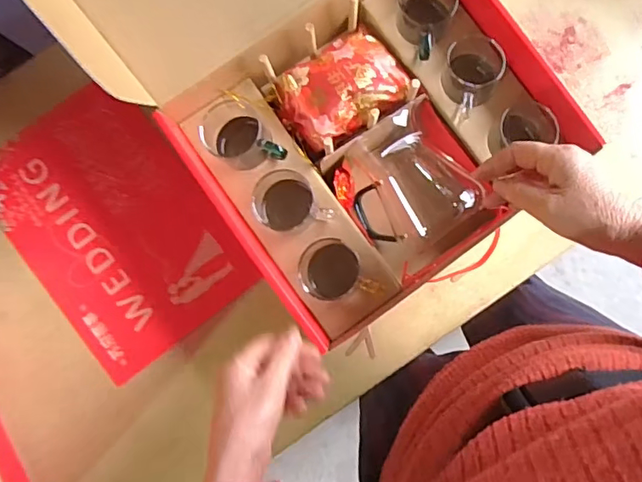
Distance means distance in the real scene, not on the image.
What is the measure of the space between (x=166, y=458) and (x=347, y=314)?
250 mm

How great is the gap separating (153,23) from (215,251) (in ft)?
0.794

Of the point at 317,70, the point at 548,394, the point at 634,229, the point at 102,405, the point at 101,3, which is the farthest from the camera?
the point at 102,405

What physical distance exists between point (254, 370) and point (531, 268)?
0.333 metres

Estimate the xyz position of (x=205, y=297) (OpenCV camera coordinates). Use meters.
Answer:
(-0.126, 0.061, 0.604)

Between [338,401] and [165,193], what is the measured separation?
30.3 centimetres

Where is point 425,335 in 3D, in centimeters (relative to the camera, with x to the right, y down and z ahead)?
(11.8, 10.6, 58.7)

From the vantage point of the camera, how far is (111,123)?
2.002 feet

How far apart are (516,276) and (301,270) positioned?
0.842ft

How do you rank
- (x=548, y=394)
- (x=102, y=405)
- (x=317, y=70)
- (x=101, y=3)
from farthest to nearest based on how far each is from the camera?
1. (x=102, y=405)
2. (x=317, y=70)
3. (x=101, y=3)
4. (x=548, y=394)

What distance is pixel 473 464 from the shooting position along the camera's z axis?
11.16 inches

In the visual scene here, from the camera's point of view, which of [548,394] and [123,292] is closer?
[548,394]

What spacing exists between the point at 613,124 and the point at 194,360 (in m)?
0.552

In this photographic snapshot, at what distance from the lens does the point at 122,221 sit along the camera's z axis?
60.7 centimetres

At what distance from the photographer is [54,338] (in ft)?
1.989

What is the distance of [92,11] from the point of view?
0.461 meters

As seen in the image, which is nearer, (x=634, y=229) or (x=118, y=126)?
(x=634, y=229)

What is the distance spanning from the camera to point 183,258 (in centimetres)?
60.1

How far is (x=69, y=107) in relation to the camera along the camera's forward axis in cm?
60.9

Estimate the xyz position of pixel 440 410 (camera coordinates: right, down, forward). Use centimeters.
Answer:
(8.7, 12.3, 38.1)

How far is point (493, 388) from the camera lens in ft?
1.137

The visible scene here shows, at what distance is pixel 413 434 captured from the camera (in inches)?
15.71

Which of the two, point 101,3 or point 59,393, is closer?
point 101,3
